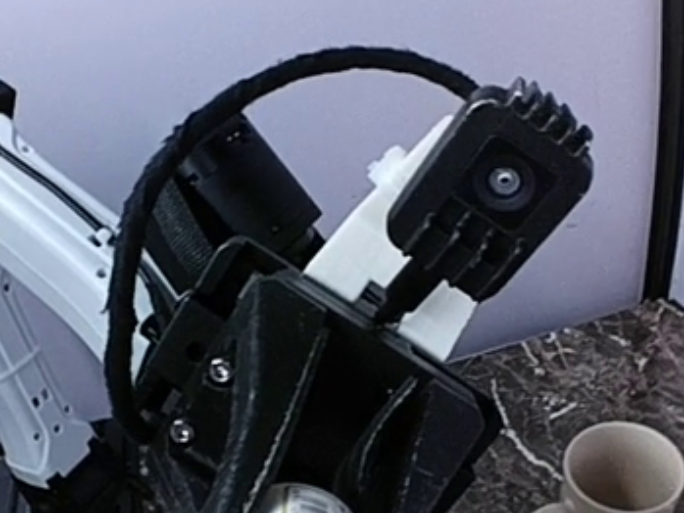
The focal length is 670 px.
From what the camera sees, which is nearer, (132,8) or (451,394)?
(451,394)

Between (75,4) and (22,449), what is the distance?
1.288 ft

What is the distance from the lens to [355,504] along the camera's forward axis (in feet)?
0.465

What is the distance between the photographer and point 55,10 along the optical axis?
0.549m

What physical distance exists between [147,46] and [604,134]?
53.9 cm

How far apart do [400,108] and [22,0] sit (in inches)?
15.34

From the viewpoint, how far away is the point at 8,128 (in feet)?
1.154

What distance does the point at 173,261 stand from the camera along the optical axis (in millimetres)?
285

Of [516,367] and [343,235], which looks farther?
[516,367]

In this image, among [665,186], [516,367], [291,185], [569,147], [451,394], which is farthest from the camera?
[665,186]

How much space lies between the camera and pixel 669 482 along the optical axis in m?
0.429

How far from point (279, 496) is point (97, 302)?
222 mm

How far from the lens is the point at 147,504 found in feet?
2.023

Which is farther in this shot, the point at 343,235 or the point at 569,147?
the point at 343,235

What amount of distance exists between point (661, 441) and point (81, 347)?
1.921 feet

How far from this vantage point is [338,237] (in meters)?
0.200

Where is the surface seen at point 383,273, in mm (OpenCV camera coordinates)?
(12, 5, 196)

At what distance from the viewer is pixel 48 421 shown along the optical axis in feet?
1.496

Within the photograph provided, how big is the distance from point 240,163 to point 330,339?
103 millimetres

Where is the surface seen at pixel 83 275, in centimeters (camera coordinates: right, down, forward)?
(-12.8, 0.8, 31.6)

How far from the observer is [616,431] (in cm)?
47.1

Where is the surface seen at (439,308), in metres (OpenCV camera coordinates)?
(0.029, 0.015, 0.199)

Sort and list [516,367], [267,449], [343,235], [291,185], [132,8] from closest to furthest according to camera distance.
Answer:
[267,449], [343,235], [291,185], [132,8], [516,367]
